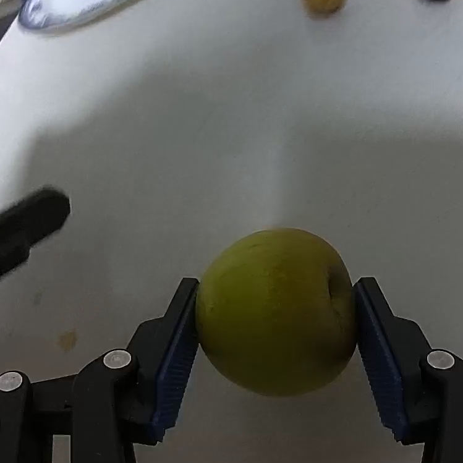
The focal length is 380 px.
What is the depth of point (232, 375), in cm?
9.5
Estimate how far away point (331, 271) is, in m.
0.10
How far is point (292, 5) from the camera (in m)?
0.24
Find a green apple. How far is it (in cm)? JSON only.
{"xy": [277, 310], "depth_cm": 8.9}
